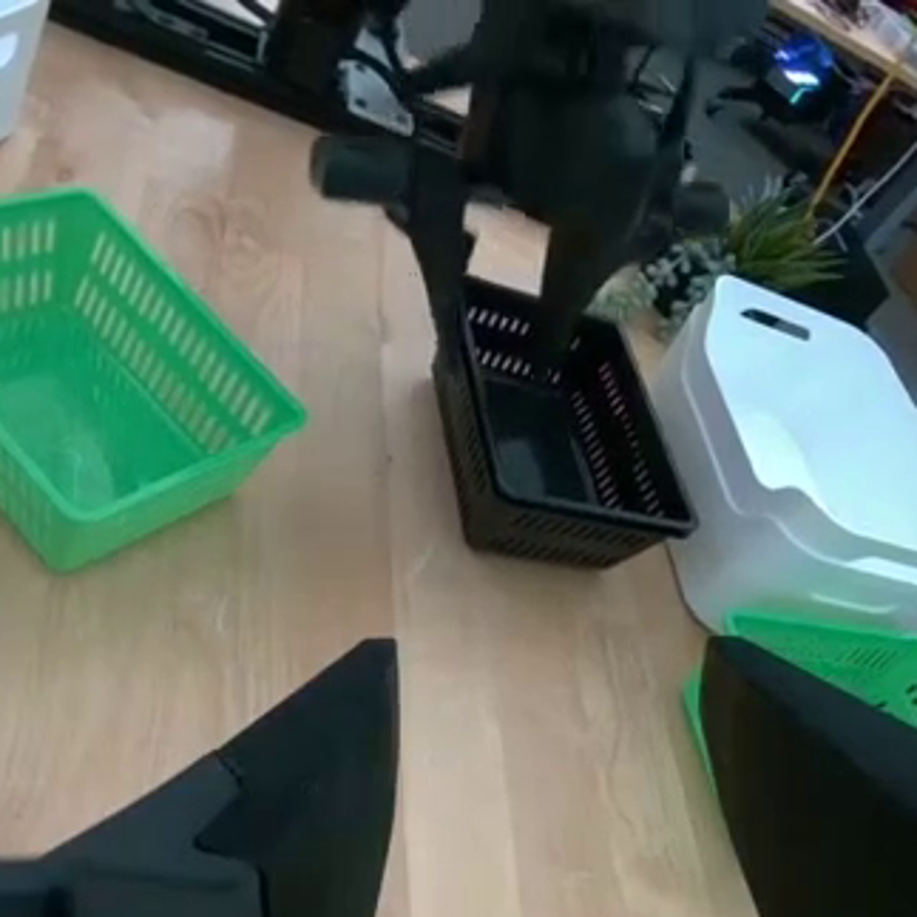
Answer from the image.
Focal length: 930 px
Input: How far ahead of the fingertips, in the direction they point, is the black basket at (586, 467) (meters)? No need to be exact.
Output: 0.39 m from the fingertips.
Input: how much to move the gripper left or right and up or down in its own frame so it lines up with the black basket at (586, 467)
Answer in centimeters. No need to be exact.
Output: Go 6 cm to the right and 10 cm down.
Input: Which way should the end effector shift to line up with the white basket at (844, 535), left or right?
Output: Confirmed: right.
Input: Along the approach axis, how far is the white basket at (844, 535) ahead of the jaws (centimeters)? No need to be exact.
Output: About 30 cm, forward only.
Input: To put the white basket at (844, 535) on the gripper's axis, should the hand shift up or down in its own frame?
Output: To aim directly at the white basket at (844, 535), the end effector must shift, in its own frame, down.
